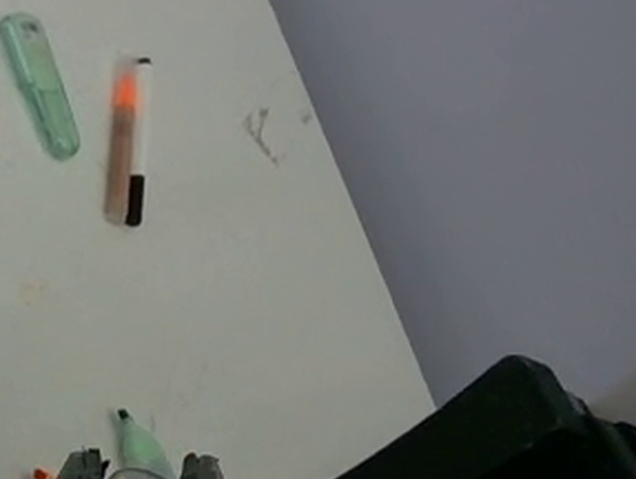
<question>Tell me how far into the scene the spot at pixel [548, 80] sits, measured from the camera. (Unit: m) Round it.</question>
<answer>0.70 m</answer>
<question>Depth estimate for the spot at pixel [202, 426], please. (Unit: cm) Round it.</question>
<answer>50 cm</answer>
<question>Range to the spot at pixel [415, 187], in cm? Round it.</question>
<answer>77 cm</answer>
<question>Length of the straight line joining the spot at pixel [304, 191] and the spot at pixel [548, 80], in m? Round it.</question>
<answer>0.21 m</answer>
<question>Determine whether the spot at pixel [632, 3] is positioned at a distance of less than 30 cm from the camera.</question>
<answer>Nope</answer>
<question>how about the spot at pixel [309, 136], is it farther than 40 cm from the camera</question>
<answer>Yep</answer>
